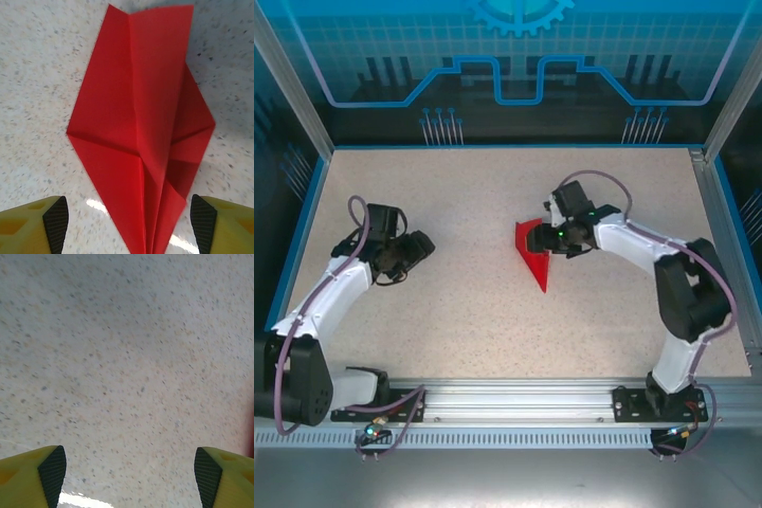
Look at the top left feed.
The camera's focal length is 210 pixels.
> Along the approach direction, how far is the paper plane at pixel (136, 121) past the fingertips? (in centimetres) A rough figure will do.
7
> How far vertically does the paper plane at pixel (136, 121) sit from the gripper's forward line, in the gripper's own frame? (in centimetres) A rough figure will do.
up 1
